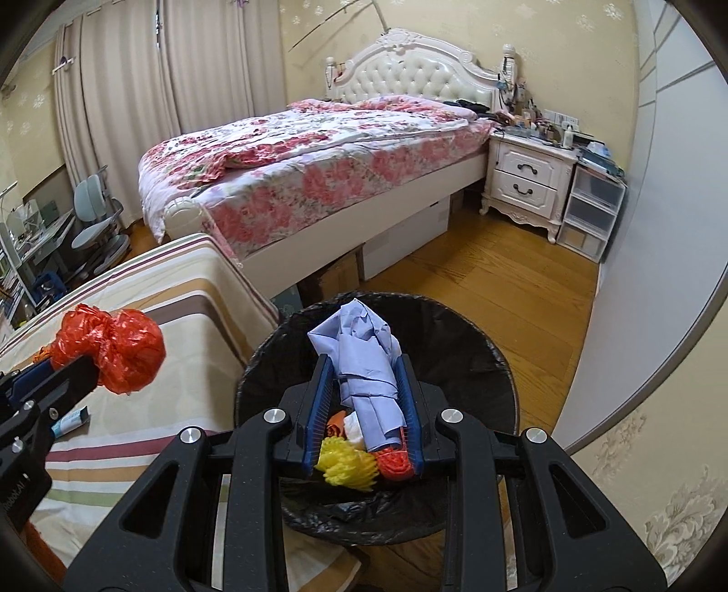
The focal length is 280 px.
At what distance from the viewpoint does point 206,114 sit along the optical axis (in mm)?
2004

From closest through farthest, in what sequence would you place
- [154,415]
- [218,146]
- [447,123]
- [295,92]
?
[154,415], [218,146], [447,123], [295,92]

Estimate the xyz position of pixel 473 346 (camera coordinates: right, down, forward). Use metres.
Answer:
(0.116, 0.056, 0.283)

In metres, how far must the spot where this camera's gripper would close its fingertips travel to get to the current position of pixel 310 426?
0.057

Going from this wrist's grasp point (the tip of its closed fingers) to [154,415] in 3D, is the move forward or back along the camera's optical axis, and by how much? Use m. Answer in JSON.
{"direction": "forward", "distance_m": 0.022}

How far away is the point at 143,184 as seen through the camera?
2.928ft

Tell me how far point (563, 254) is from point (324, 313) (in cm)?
155.4

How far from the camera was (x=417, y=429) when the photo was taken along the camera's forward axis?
74 millimetres

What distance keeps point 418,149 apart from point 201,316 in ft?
3.292

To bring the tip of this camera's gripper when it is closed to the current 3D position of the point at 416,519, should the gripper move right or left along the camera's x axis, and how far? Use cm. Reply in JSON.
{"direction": "right", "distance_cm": 3.8}

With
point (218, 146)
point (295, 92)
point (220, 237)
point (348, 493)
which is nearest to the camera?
point (348, 493)

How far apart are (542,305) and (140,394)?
1289 mm

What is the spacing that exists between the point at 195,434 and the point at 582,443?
630 millimetres

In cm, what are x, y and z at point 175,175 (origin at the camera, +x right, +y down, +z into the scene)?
(-50.8, -31.8, 57.7)

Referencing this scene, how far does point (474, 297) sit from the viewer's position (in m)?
1.109

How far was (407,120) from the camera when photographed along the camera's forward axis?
3.474 feet

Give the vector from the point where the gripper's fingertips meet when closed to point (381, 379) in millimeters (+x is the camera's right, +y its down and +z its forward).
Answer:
(5, -5, -27)

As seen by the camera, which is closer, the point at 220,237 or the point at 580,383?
the point at 220,237

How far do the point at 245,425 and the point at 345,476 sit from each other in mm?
207

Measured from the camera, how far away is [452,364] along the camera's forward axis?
0.302 meters

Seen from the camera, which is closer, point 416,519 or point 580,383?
point 416,519

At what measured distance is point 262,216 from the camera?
2.180 feet

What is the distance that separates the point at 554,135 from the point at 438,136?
0.914m

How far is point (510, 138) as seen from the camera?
122.5 cm

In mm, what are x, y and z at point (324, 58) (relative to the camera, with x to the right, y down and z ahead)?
(-426, -2461, 2146)

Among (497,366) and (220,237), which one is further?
(220,237)

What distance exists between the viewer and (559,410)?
2.259 feet
